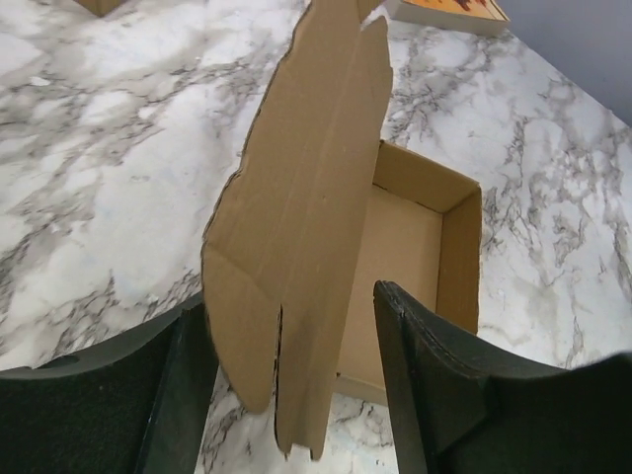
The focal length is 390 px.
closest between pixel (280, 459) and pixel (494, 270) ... Pixel (280, 459)
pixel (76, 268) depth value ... 237 millimeters
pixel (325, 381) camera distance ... 190 millimeters
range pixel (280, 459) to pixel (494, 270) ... 246 millimeters
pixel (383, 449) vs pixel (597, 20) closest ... Pixel (383, 449)
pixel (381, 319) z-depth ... 140 millimeters
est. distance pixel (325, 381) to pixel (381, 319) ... 67 millimeters
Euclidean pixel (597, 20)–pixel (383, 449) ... 621 millimeters
